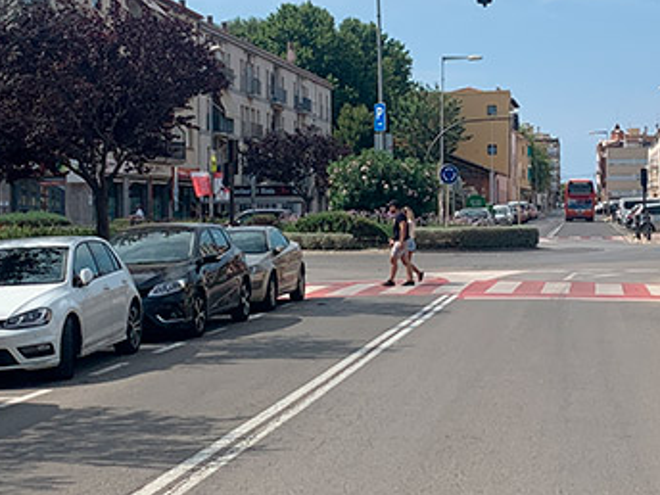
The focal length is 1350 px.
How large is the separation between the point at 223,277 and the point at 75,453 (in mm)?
10227

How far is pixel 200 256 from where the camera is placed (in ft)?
63.3

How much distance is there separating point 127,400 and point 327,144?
62.8m

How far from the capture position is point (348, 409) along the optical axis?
11593mm

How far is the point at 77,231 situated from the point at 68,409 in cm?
2781

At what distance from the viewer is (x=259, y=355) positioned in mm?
16149

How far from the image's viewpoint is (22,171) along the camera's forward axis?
1072 inches

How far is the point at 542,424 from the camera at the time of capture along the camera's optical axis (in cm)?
1066

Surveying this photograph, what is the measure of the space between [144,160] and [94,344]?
47.6ft

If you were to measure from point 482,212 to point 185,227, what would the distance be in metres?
49.7

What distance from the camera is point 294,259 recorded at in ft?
82.7

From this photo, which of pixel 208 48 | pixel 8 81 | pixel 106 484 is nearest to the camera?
pixel 106 484

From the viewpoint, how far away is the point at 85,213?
6470 cm

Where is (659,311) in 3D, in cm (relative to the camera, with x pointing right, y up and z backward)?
(554, -108, -2253)

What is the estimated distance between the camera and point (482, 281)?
103 ft

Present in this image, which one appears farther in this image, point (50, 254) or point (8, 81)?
point (8, 81)

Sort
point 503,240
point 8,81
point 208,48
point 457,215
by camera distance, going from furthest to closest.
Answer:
point 457,215
point 503,240
point 208,48
point 8,81

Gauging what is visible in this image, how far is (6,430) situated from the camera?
10998 mm

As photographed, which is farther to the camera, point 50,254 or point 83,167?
point 83,167

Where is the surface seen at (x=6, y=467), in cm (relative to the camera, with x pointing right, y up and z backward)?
(-219, -149, -934)

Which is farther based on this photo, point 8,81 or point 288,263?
point 288,263

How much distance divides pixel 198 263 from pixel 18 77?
4910 mm

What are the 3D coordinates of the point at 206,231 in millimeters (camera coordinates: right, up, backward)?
(-1863, 252, -20442)
